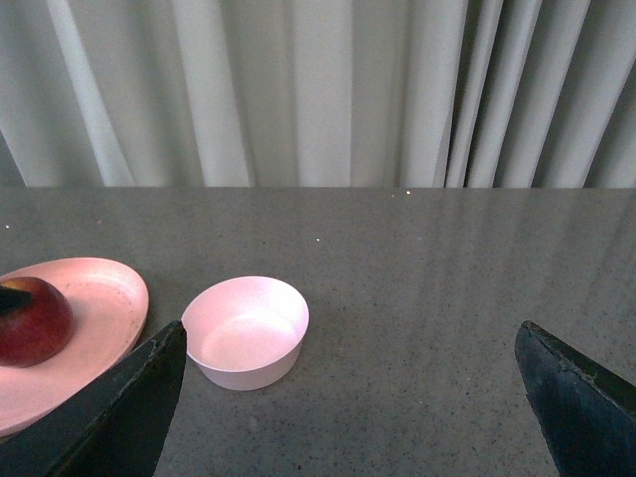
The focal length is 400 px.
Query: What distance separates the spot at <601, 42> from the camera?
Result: Around 57.1 centimeters.
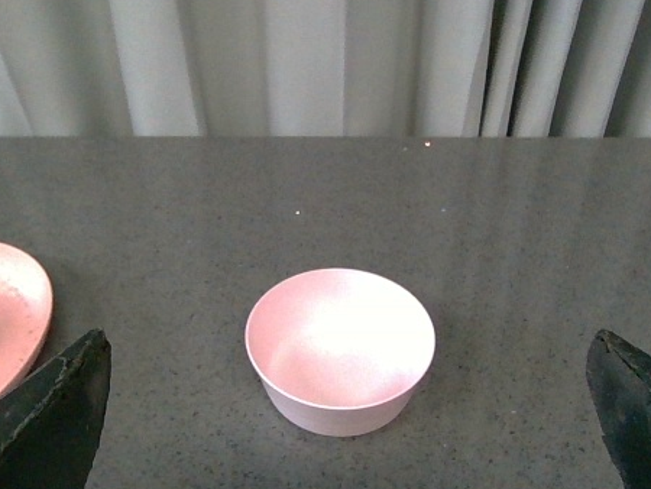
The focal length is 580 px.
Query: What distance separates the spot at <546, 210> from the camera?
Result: Around 59.3 centimeters.
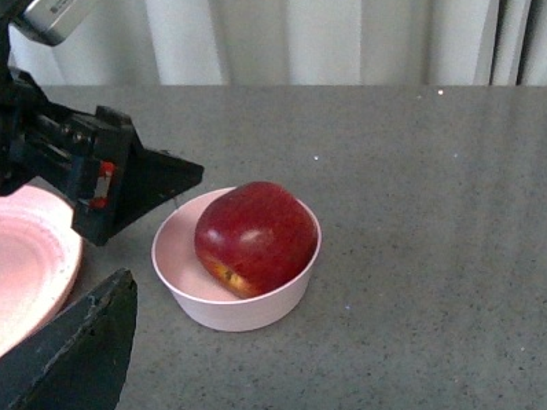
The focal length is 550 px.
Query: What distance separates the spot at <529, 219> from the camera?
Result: Around 47.6 centimeters.
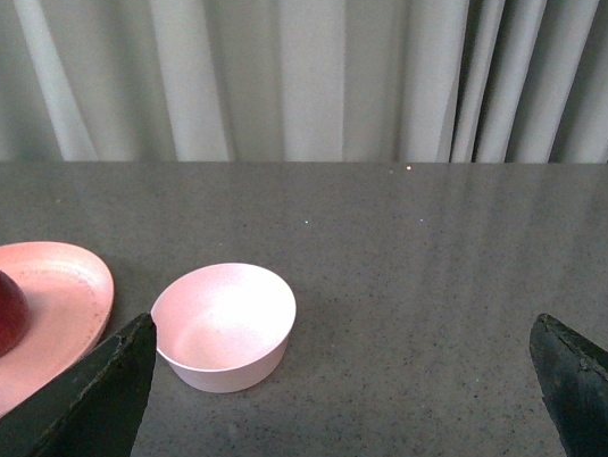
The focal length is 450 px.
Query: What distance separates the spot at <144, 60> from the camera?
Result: Around 67.5 centimeters.
